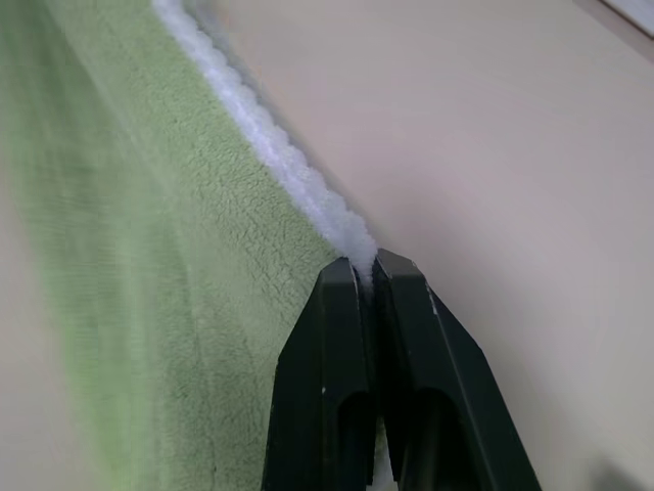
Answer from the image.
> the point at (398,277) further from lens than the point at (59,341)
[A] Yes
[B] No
[B]
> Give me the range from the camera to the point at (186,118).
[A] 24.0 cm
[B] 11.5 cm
[B]
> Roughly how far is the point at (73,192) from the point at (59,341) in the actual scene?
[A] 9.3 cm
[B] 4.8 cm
[B]
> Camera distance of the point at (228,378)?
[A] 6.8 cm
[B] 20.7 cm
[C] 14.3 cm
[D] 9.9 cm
[D]
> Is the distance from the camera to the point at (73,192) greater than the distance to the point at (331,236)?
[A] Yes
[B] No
[A]
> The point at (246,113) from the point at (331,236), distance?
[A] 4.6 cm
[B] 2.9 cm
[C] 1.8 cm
[A]
